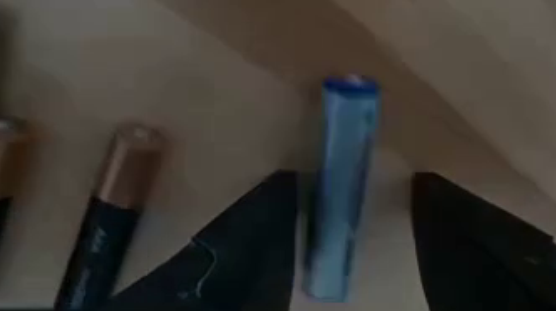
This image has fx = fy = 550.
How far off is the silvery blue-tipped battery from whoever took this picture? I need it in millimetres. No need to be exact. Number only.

98

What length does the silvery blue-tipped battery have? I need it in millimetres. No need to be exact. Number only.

45

